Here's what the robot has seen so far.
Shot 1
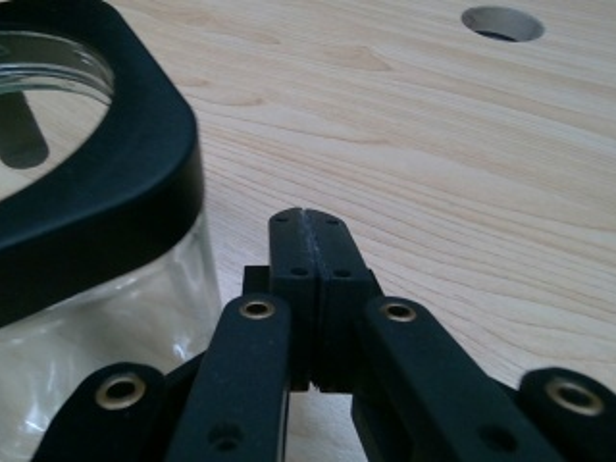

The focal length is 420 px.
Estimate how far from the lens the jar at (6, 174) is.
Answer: The z-distance from the camera to the jar at (6, 174) is 0.168 m.
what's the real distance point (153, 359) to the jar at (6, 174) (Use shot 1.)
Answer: In the real scene, point (153, 359) and the jar at (6, 174) are separated by 0.115 m, point to point.
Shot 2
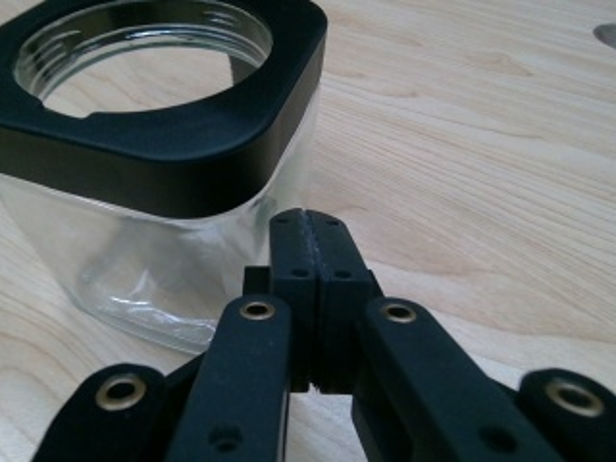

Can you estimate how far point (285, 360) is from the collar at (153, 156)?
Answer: The segment joining the collar at (153, 156) and point (285, 360) has a length of 0.049 m.
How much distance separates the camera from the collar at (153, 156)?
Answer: Relative to the camera, the collar at (153, 156) sits at a depth of 0.083 m.
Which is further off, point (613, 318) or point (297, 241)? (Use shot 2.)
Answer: Depth comparison of point (613, 318) and point (297, 241): the farther is point (613, 318).
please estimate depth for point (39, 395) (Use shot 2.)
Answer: Point (39, 395) has a depth from the camera of 0.120 m.
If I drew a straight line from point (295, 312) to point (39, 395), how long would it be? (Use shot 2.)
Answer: Taking depth into account, point (295, 312) and point (39, 395) are 0.095 m apart.
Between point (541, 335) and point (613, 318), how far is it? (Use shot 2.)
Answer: Measured in 3D, the distance from point (613, 318) to point (541, 335) is 0.028 m.
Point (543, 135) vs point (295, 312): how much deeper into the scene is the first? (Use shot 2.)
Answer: Along the viewing axis, point (543, 135) lies beyond point (295, 312) by 0.143 m.
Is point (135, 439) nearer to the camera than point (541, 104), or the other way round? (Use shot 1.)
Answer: Of point (541, 104) and point (135, 439), the shallower in depth is point (135, 439).
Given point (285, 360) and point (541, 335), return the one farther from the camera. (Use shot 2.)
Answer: Comparing how far point (285, 360) and point (541, 335) are from the camera, the farther is point (541, 335).
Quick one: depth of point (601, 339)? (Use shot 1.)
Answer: Measured from the camera, point (601, 339) is 0.144 m away.
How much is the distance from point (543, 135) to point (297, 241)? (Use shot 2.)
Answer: The 3D distance between point (543, 135) and point (297, 241) comes to 0.184 m.
